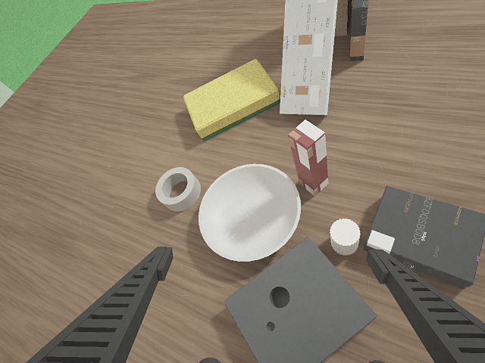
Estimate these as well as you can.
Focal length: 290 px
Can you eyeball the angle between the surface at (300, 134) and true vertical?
90°
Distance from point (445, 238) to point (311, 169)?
0.114 m
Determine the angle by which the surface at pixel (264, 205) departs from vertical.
90°
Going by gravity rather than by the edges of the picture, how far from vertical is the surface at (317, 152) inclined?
0°
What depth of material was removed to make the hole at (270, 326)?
0.004 m
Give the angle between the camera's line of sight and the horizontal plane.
56°
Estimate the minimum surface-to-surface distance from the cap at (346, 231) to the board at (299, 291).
0.012 m
